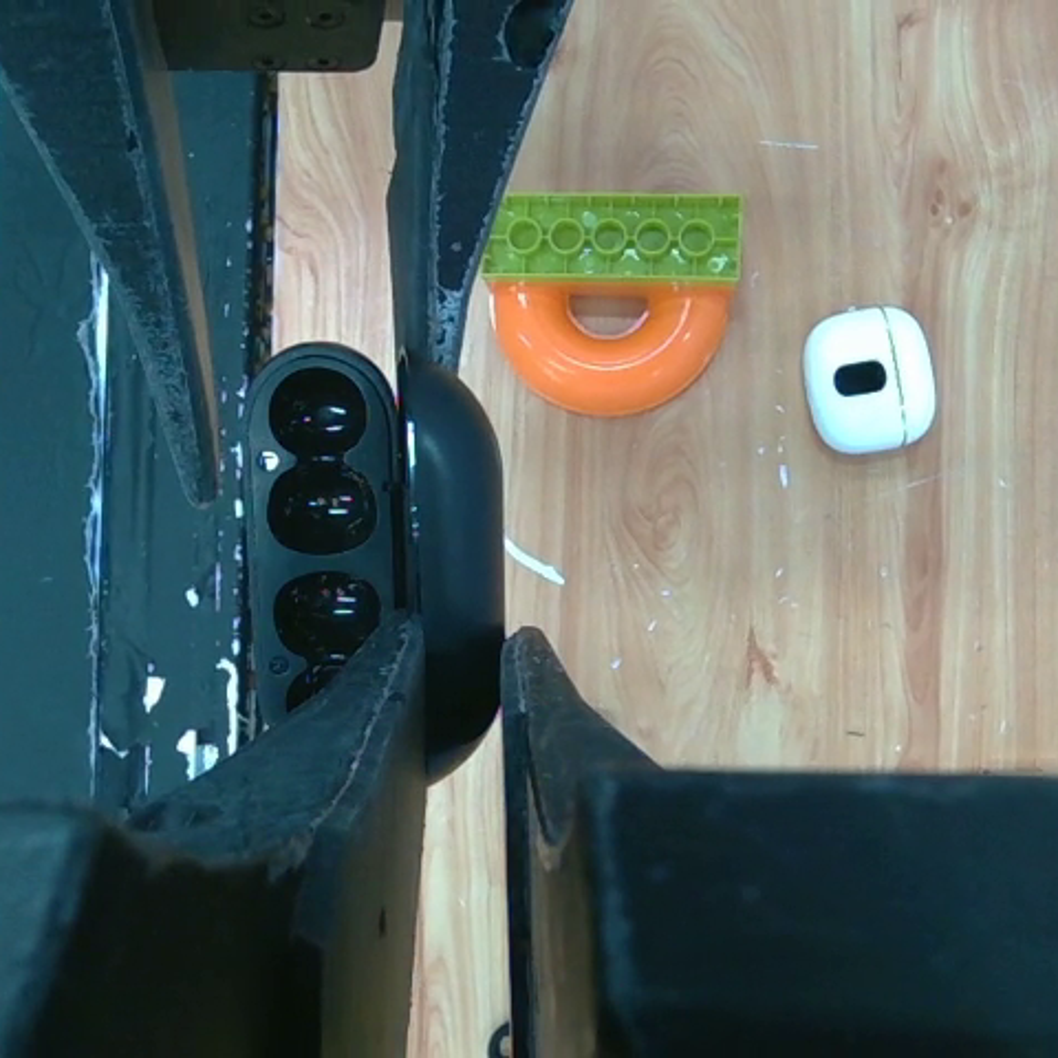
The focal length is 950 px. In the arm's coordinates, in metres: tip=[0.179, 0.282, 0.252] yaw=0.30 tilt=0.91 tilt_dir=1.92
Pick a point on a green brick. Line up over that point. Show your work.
Green brick: at (569, 236)
Spot straight below the gripper: (466, 638)
Error right in the picture ≈ 0.016 m
Error up in the picture ≈ 0.133 m
Picture right, in the arm's axes = (cos(yaw), sin(yaw)) = (cos(0.30), sin(0.30)) = (0.955, 0.296)
Picture up, in the arm's axes = (-sin(yaw), cos(yaw)) = (-0.296, 0.955)
Move = error right · picture right + error up · picture up = 0.016 · (0.955, 0.296) + 0.133 · (-0.296, 0.955) = (-0.024, 0.132) m
New position = tip + move = (0.179, 0.282) + (-0.024, 0.132) = (0.155, 0.414) m
Distance to move = √((-0.024)² + 0.132²) = 0.134 m
Already lined up (within 0.02 m)? 0.134 ≥ 0.02, so no
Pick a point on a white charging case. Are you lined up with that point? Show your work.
White charging case: at (867, 342)
Spot straight below the gripper: (466, 638)
Error right in the picture ≈ 0.125 m
Error up in the picture ≈ 0.091 m
Picture right, in the arm's axes = (cos(yaw), sin(yaw)) = (cos(0.30), sin(0.30)) = (0.955, 0.296)
Picture up, in the arm's axes = (-sin(yaw), cos(yaw)) = (-0.296, 0.955)
Move = error right · picture right + error up · picture up = 0.125 · (0.955, 0.296) + 0.091 · (-0.296, 0.955) = (0.092, 0.124) m
New position = tip + move = (0.179, 0.282) + (0.092, 0.124) = (0.271, 0.406) m
Distance to move = √(0.092² + 0.124²) = 0.154 m
Lined up (within 0.02 m)? 0.154 ≥ 0.02, so no
